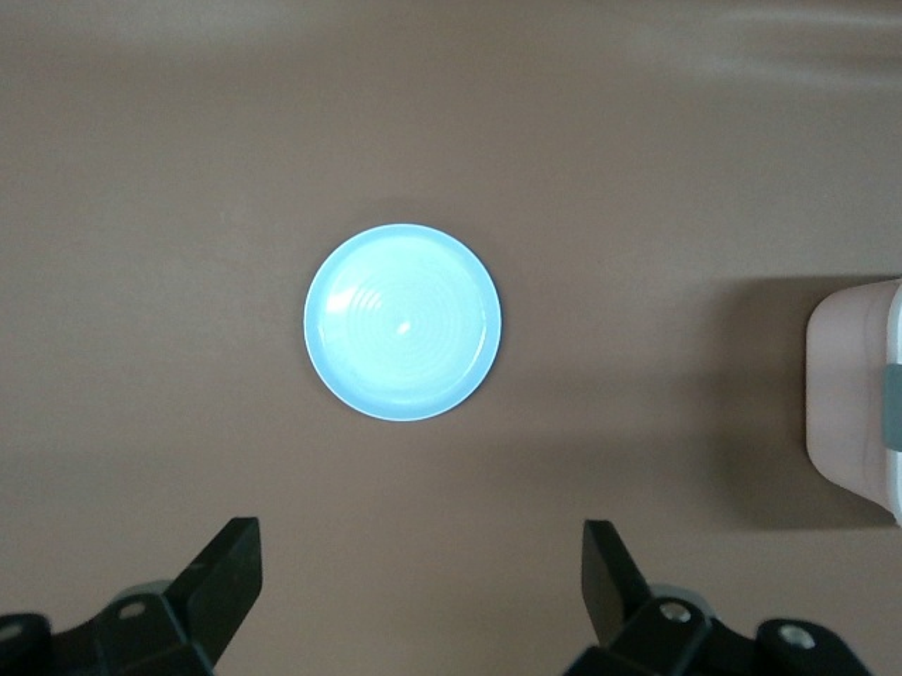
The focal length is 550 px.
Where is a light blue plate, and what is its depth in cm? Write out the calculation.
Position in the image: (402, 310)
Edge pixels: (305, 322), (501, 322)
Size in the image = 501 - 305 = 196 px
Physical size: about 18.4 cm
Distance = focal length * physical size / size in the image = 550 * 18.4 / 196 = 51.6 cm
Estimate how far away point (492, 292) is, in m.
0.520
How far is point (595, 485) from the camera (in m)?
0.543
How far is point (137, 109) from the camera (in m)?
0.514
